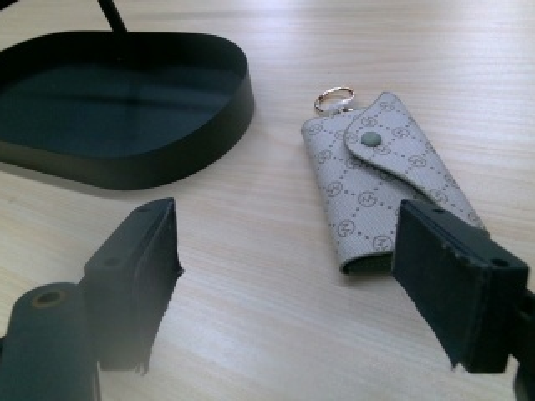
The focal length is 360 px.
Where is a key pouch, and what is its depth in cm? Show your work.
Location: (375, 161)
Edge pixels: (324, 205), (437, 154)
Size in the image = sqrt((437 - 324)^2 + (205 - 154)^2) = 124 px
Physical size ≈ 6.2 cm
Distance = focal length * physical size / size in the image = 360 * 6.2 / 124 = 18.0 cm
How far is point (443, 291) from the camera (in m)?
0.08
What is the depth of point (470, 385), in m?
0.14
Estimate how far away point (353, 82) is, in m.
0.28
